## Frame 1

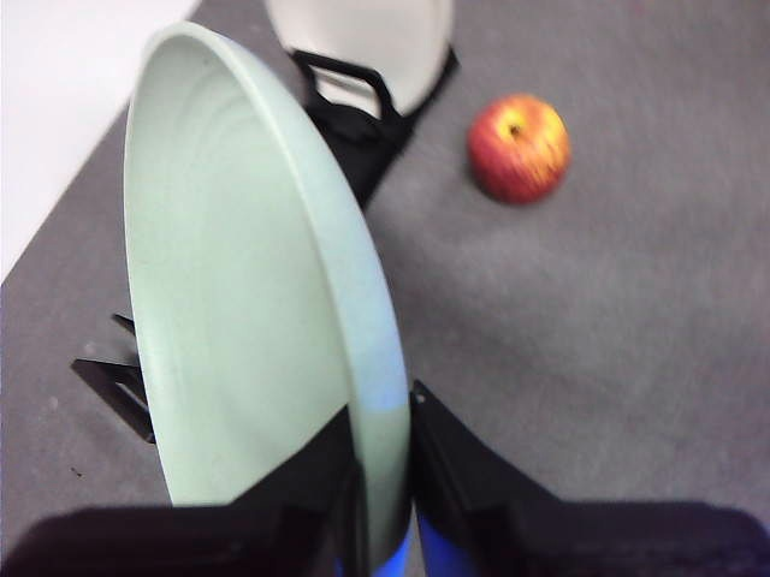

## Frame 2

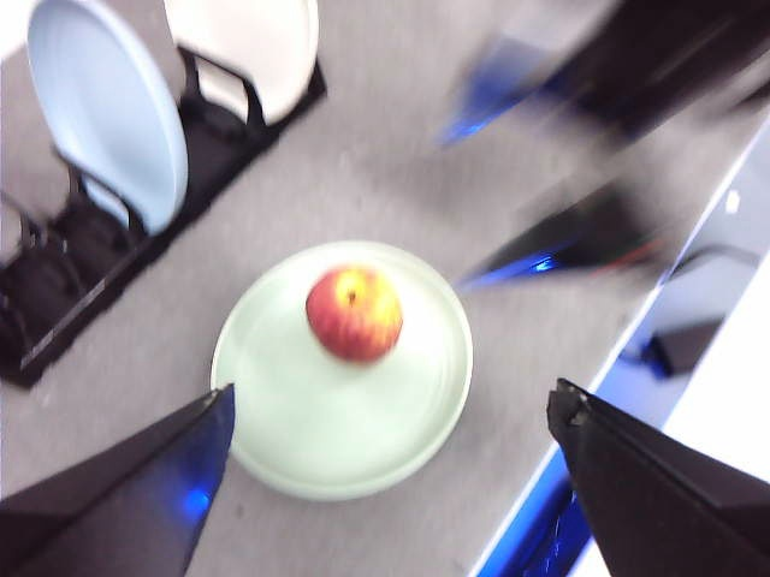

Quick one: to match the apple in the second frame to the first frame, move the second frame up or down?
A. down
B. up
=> B
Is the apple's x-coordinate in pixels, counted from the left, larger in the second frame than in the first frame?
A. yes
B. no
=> B
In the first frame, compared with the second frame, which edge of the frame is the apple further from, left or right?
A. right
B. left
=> B
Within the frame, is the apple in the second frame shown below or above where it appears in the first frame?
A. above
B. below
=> B
